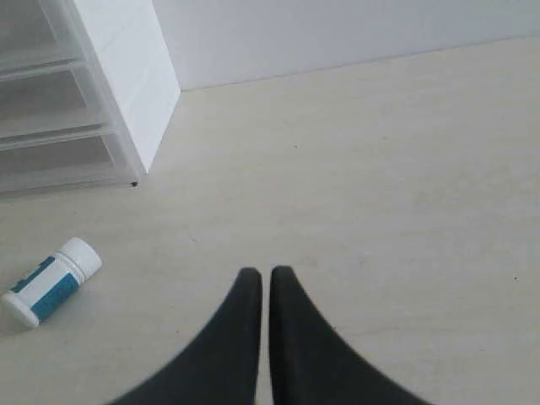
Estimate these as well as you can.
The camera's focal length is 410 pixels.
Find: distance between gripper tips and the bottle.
279 mm

